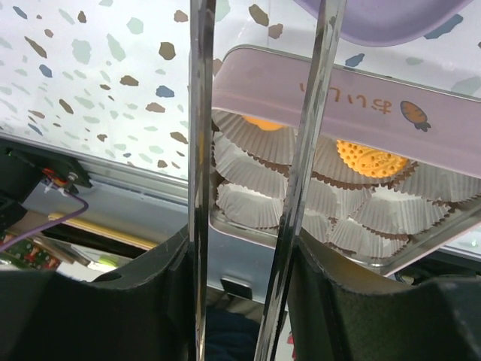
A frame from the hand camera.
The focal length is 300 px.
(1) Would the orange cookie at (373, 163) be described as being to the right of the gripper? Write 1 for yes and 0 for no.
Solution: 1
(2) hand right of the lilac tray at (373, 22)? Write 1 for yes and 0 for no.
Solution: 0
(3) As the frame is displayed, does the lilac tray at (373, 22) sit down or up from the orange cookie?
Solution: up
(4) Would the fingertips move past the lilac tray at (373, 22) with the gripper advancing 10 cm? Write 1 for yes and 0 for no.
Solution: 1
